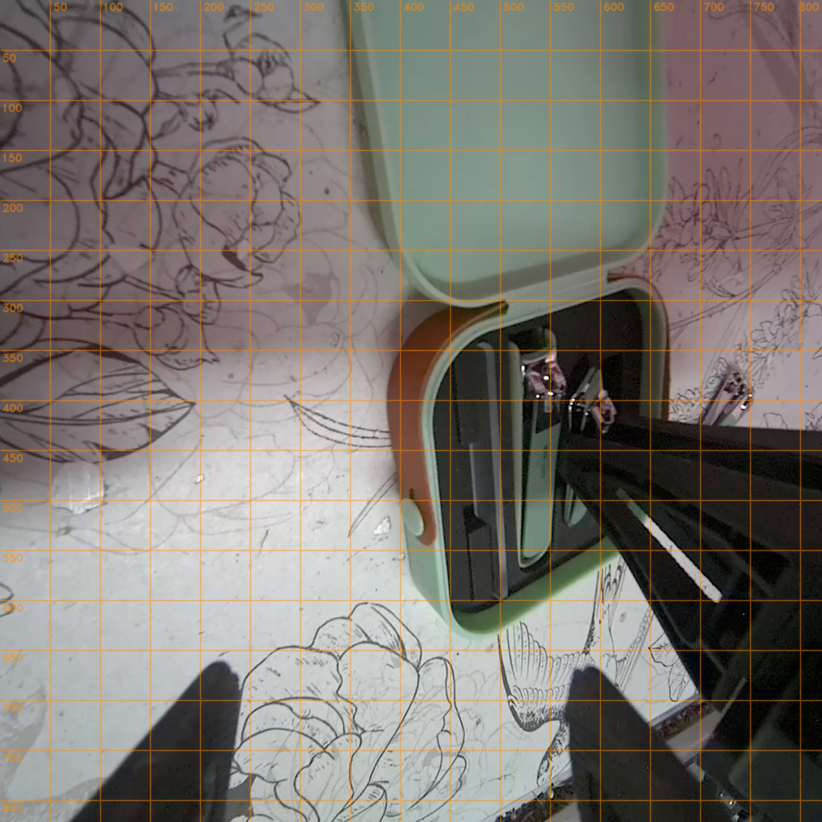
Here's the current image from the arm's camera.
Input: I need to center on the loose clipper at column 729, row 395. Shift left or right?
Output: right
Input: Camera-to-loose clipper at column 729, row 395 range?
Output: 0.259 m
